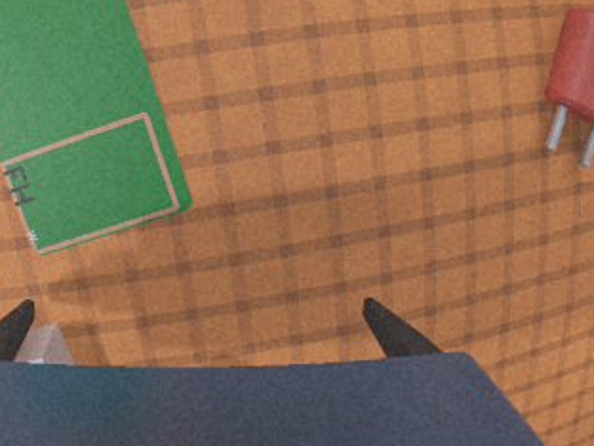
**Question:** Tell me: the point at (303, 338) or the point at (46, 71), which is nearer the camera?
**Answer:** The point at (46, 71)

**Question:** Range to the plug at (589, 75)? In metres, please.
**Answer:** About 0.166 metres

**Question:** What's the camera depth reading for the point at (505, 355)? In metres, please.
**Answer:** About 0.214 metres

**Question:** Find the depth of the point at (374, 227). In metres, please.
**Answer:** About 0.183 metres

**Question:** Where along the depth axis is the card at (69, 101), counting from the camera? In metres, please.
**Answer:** About 0.150 metres

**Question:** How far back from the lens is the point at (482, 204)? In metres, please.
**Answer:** About 0.191 metres

